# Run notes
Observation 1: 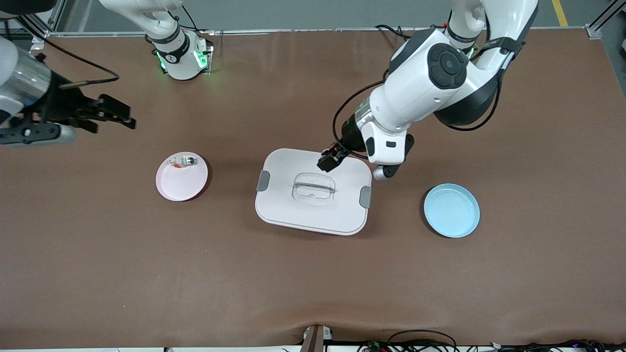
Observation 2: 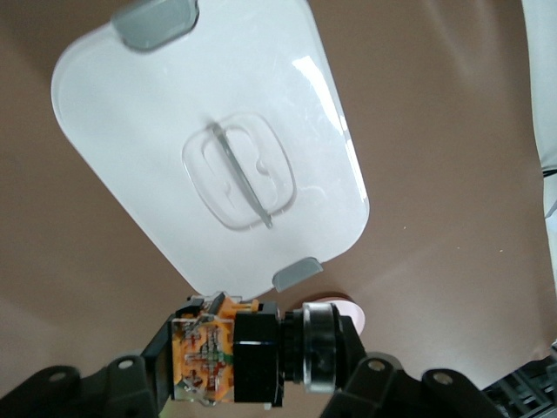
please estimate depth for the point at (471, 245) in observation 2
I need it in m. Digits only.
0.732
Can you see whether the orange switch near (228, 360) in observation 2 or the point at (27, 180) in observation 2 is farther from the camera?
point at (27, 180) in observation 2
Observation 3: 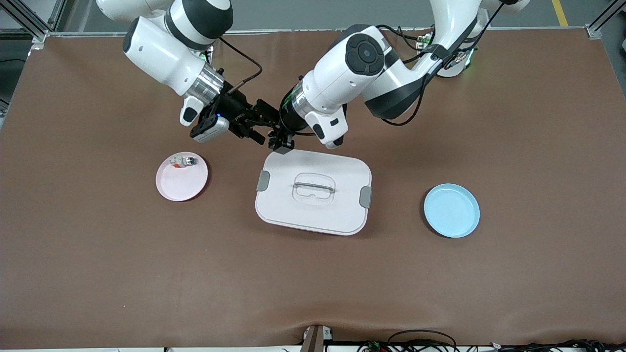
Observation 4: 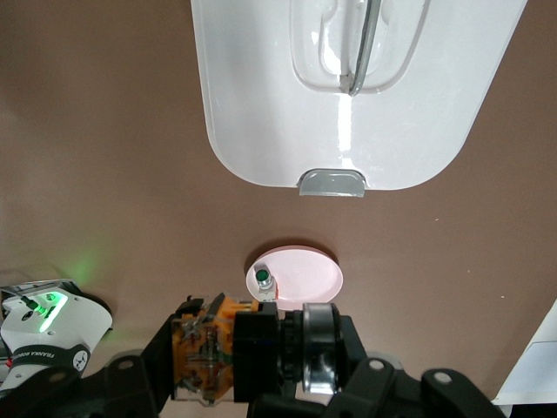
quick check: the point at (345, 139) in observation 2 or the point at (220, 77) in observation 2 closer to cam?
point at (220, 77) in observation 2
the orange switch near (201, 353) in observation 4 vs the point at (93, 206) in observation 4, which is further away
point at (93, 206) in observation 4
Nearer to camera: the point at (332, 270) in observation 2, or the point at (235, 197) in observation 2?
point at (235, 197) in observation 2
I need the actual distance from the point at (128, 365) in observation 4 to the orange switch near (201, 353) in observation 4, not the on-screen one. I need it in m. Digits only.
0.028
